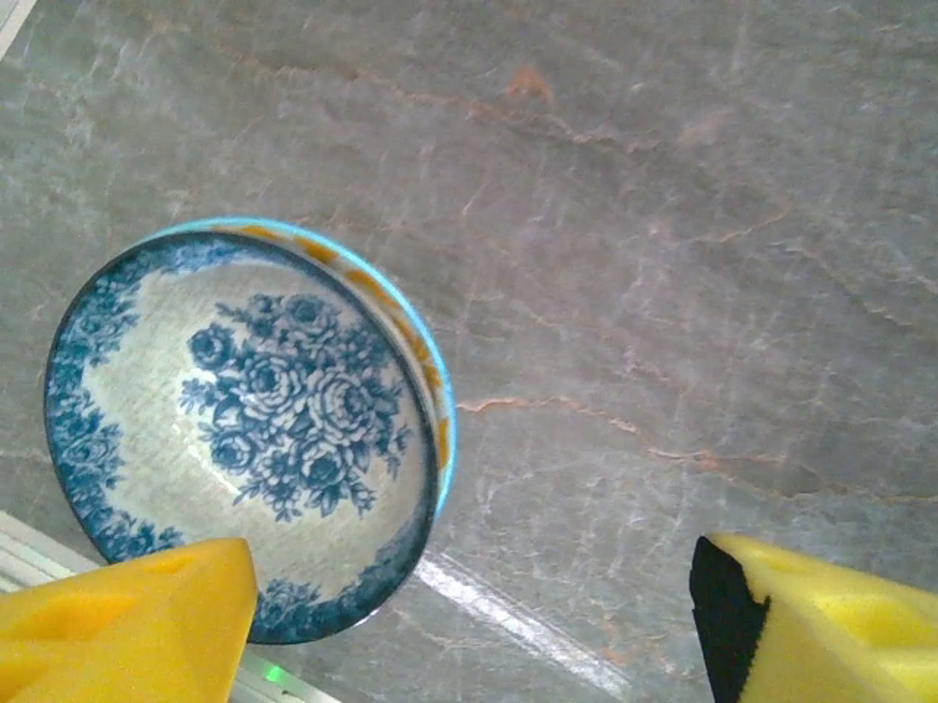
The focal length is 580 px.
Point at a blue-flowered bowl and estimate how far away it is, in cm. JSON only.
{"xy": [242, 425], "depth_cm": 20.2}
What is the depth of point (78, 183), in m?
0.228
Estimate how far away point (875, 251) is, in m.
0.252
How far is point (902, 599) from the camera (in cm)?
6.9
